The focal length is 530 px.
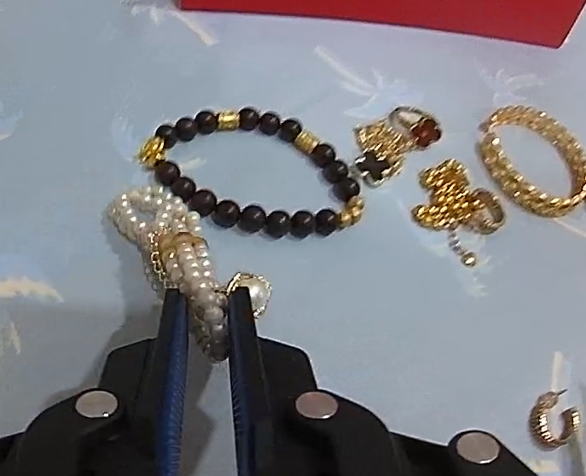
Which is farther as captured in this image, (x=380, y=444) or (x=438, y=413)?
(x=438, y=413)

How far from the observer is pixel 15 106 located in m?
0.170

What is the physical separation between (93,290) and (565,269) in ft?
0.560

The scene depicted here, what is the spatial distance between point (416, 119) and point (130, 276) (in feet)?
0.440

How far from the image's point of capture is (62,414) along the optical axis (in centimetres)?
7.0

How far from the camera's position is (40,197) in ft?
0.501

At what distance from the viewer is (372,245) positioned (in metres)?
0.174

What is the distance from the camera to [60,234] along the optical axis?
0.148 meters

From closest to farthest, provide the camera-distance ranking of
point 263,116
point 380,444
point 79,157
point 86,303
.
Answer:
1. point 380,444
2. point 86,303
3. point 79,157
4. point 263,116

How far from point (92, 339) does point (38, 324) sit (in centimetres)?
1.6

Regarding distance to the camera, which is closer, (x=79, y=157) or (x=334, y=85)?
(x=79, y=157)

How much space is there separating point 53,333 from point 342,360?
81 millimetres

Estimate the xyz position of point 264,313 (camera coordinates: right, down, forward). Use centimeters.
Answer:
(-0.8, 2.2, 15.1)

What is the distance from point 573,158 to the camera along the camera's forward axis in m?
0.224

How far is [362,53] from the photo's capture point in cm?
23.5

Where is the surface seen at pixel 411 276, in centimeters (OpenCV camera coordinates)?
(3.9, 1.3, 17.0)

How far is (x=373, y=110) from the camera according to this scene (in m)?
0.213
